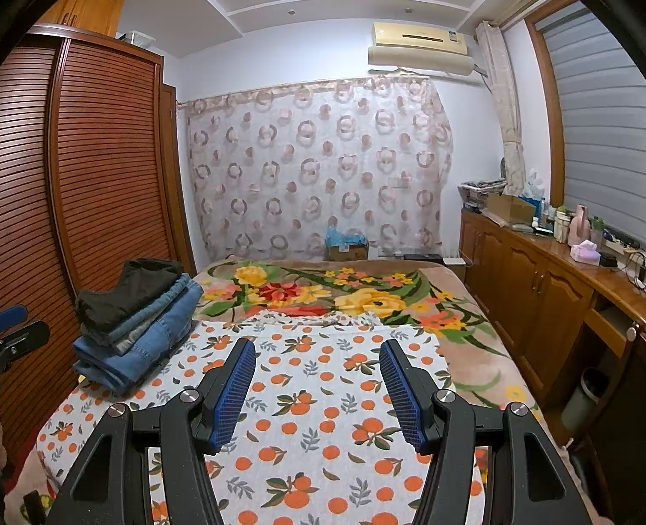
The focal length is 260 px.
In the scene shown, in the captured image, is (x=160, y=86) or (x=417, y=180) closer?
(x=160, y=86)

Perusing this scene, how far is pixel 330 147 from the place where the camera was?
78.06 inches

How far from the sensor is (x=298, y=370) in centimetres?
40.2

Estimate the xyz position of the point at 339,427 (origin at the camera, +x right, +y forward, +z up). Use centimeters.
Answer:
(2.3, 29.4, -21.0)

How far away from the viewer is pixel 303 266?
1.55 metres

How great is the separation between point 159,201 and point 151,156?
0.25 m

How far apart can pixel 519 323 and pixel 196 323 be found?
5.145 ft

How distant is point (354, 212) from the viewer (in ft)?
7.01

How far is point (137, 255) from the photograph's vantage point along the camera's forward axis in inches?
41.32

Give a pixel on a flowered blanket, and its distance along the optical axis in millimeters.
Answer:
(341, 298), 1176 millimeters

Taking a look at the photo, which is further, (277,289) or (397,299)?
(277,289)

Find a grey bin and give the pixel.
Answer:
[585, 397]

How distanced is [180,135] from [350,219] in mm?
1737

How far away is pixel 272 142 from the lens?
78.64 inches

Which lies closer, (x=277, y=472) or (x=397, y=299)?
(x=277, y=472)

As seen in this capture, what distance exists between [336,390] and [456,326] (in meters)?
0.74

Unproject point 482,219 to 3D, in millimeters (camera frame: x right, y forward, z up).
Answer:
(1168, 1683, 333)

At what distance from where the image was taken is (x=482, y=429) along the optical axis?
0.06m

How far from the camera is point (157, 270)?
457 mm
